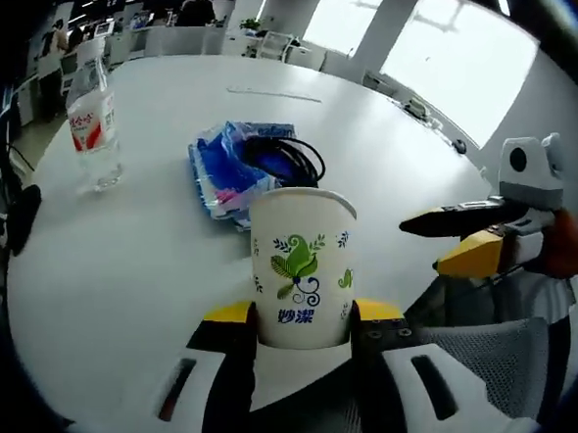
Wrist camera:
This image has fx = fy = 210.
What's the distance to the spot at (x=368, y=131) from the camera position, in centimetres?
53.5 centimetres
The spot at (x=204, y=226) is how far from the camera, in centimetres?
20.0 centimetres
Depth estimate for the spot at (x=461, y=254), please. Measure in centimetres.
8.6 centimetres
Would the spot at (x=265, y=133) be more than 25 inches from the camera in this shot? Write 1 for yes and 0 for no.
0
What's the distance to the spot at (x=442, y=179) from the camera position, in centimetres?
52.7 centimetres
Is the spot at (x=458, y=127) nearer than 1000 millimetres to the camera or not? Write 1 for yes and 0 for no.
0
